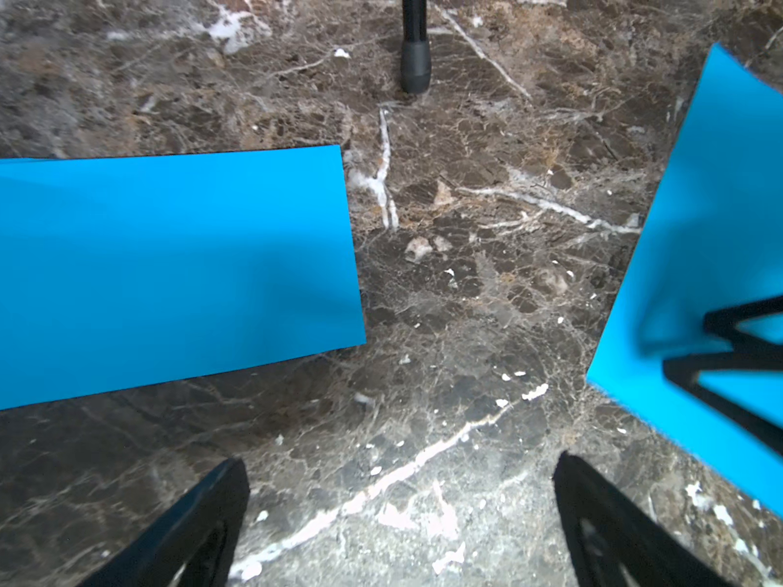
Prompt: How many metres is the marble from the camera along each axis? The axes are x right, y down, z forward; give signed x, y, z.
Response: 0.070, -0.067, 0.212

